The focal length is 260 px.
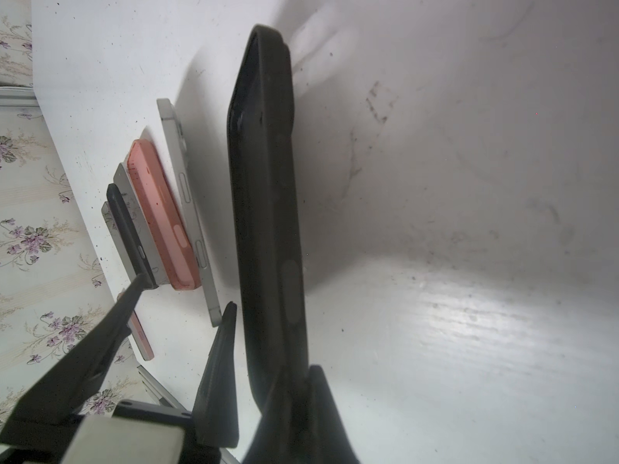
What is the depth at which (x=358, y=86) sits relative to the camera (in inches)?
4.20

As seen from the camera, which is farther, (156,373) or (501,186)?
(156,373)

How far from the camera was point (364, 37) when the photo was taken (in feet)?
0.328

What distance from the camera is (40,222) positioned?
638mm

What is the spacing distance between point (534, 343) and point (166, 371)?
1.927 feet

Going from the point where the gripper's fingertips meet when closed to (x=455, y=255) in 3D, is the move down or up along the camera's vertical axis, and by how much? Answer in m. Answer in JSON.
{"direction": "up", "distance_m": 0.041}

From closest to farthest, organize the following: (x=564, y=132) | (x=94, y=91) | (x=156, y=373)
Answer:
(x=564, y=132)
(x=94, y=91)
(x=156, y=373)

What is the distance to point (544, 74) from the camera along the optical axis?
0.075 metres

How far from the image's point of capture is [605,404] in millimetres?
88

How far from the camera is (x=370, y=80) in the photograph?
103mm

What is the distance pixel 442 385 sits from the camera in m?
0.123

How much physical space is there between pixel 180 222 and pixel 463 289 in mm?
241

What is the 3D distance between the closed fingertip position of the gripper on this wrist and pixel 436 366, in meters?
0.069

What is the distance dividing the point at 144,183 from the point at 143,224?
60 mm

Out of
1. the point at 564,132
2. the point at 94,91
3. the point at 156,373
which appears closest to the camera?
the point at 564,132

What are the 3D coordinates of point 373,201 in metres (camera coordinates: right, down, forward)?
(0.028, -0.013, 0.118)

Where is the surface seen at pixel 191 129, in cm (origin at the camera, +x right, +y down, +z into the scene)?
(-9.1, -7.4, 19.5)

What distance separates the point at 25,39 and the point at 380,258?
0.786 meters

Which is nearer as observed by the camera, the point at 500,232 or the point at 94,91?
the point at 500,232

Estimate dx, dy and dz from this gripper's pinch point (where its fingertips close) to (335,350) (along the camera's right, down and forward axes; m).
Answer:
(0.021, 0.019, 0.069)

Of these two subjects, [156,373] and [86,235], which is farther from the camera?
[86,235]

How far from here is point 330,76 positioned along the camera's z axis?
0.370ft

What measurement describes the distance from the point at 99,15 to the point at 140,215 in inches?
7.69

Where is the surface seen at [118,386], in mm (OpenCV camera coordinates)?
(-547, 414, 721)

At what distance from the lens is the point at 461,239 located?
3.94 inches

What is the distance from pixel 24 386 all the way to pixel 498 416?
94.4 cm

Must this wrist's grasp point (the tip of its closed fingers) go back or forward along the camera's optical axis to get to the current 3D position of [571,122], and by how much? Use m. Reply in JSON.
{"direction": "back", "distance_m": 0.020}
